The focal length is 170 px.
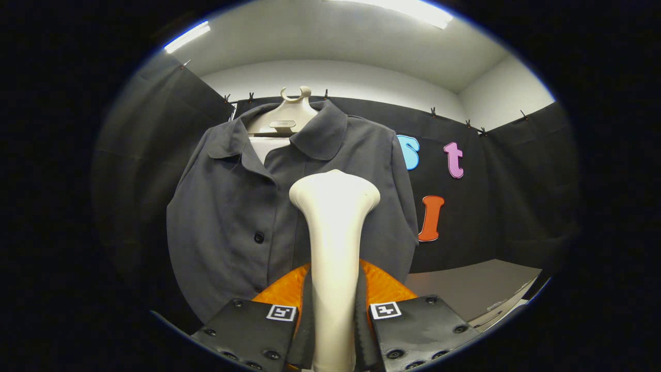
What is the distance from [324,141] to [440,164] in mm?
1035

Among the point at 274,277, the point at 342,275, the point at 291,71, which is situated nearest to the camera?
the point at 342,275

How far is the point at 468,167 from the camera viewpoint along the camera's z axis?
0.970 meters

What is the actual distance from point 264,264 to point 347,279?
157 millimetres

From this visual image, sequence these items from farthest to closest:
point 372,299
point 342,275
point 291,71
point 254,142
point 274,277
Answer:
point 291,71 > point 254,142 > point 274,277 > point 342,275 > point 372,299

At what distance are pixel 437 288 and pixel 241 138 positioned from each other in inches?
23.88

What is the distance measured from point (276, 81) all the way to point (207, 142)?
1562mm

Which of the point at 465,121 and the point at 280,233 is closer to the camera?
the point at 280,233

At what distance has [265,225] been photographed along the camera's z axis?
0.726 ft

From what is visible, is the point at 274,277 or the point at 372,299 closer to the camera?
the point at 372,299

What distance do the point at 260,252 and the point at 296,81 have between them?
173.7cm

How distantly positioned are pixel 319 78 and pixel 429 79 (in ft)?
4.803

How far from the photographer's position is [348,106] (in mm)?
1064

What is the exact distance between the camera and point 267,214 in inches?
8.88

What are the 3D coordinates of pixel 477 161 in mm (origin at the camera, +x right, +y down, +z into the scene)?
(1139, -288, 976)

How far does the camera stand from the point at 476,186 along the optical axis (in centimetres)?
94.8

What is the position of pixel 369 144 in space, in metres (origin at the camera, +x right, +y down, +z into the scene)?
(0.059, -0.096, 0.277)

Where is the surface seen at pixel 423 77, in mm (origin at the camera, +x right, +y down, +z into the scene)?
(1147, -1728, 1459)

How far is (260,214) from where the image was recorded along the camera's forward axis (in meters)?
0.225

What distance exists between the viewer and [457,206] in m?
0.933

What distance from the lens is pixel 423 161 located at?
974mm

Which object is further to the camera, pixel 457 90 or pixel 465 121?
pixel 457 90

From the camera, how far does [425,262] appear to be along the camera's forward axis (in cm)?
89.5
